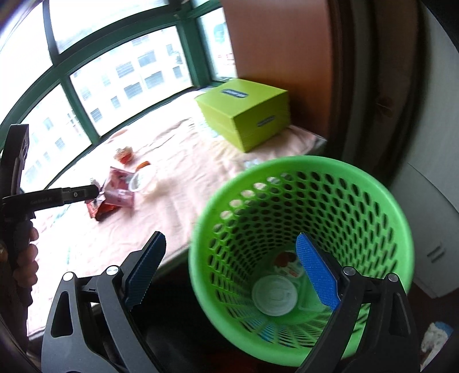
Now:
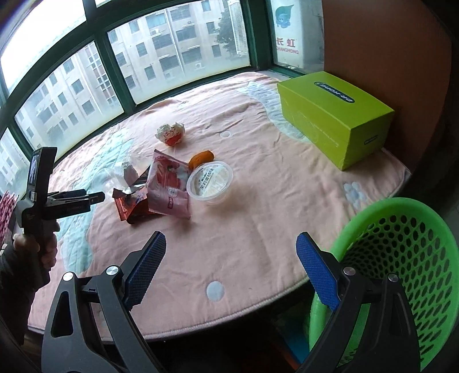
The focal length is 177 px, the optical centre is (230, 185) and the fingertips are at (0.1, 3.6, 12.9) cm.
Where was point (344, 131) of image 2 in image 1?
[230, 121]
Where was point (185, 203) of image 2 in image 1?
[130, 198]
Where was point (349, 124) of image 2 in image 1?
[232, 113]
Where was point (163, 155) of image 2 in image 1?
[115, 169]
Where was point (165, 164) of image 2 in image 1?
[117, 174]
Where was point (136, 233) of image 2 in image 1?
[102, 226]
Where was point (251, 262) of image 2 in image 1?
[167, 226]
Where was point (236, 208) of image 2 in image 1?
[161, 194]
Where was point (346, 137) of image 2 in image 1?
[232, 124]
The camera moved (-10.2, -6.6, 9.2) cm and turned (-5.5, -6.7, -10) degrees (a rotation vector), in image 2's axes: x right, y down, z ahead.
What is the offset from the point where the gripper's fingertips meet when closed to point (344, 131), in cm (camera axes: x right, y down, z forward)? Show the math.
In image 1: (230, 121)
Lens distortion: too large to triangulate
Estimated depth ≈ 20.3 cm
Right of the camera ≈ 15.9 cm
Down from the camera ≈ -7.6 cm
Offset = (right, down, depth) - fingertips = (15.9, -7.6, 20.3) - (0.1, 3.6, 12.9) = (15.8, -11.2, 7.4) cm
Between the fingers? no
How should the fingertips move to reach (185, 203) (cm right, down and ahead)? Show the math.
In image 1: (130, 198)
Lens distortion: significant, but it mostly cancels in the depth
Corrected for the turn = (130, 198) rotated by (5.5, 6.7, 10) degrees = (156, 166)
Disparity in y = 166 - 203 = -37 px
Pixels from centre = 166 - 185 = -19 px
Depth = (focal length · move down - pixels from centre · move ahead) / disparity = (177 · (-6.6) - (-19) · 9.2) / (-37) = (-1168.2 - (-174.8)) / (-37) = -993.4 / (-37) = 26.8 cm
Right of the camera ≈ -7.1 cm
Down from the camera ≈ 2.8 cm
Offset = (right, down, depth) - fingertips = (-7.1, 2.8, 26.8) - (0.1, 3.6, 12.9) = (-7.2, -0.8, 13.9) cm
Between the fingers? no
